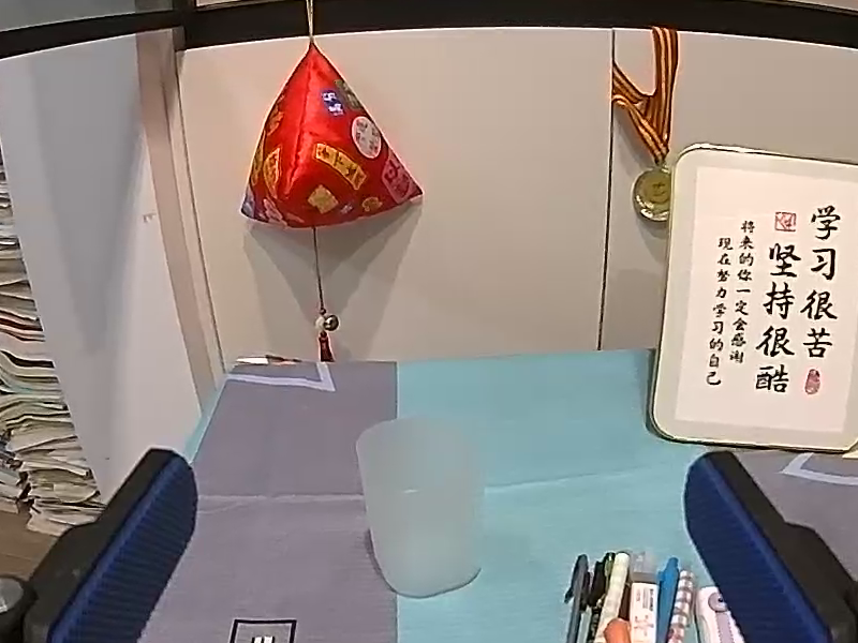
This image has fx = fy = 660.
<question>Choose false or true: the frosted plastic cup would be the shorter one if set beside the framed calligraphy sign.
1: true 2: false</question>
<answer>1</answer>
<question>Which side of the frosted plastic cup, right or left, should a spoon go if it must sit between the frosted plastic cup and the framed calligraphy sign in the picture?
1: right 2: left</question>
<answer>1</answer>
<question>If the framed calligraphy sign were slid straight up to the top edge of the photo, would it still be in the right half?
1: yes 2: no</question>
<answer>1</answer>
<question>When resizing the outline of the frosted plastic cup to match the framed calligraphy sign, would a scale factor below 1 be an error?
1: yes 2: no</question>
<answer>1</answer>
